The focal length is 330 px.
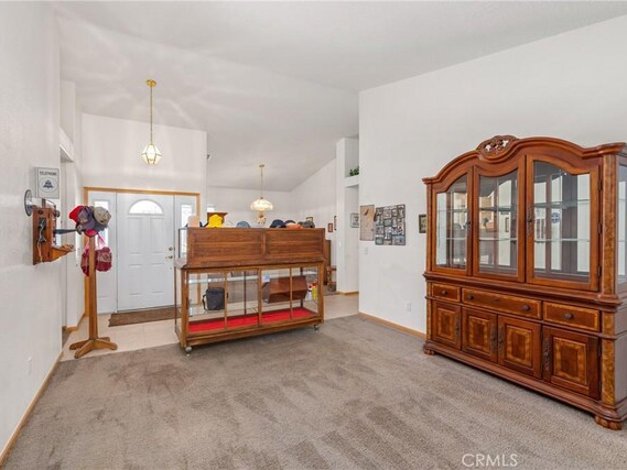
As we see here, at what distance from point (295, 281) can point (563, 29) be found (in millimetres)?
3924

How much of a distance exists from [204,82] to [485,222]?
13.6 feet

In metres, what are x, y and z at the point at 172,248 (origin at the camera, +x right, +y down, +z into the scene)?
(-2.58, 0.24, 5.92)

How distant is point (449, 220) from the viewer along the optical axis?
3693 millimetres

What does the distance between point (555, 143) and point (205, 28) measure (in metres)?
3.41

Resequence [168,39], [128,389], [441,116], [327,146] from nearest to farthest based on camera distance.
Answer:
[128,389] < [168,39] < [441,116] < [327,146]

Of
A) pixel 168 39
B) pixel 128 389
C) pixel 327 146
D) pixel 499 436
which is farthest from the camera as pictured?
pixel 327 146

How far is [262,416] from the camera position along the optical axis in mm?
2518

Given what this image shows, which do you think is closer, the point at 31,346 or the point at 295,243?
the point at 31,346

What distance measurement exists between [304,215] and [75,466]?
30.1 feet

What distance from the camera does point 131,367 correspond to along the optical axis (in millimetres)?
3415

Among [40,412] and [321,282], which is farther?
[321,282]

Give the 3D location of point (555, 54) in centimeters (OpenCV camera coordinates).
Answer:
(232, -173, 321)

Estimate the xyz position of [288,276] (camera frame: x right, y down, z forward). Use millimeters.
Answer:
(-350, 573, 4469)

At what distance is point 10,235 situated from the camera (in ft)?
7.11

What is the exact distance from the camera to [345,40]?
3.50 metres

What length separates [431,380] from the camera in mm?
3151

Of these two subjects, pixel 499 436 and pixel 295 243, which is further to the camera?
pixel 295 243

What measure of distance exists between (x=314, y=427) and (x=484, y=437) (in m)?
1.18

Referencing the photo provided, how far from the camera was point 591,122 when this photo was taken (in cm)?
300

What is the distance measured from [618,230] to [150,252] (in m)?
6.17

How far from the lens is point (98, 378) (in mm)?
3157

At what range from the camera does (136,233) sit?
224 inches
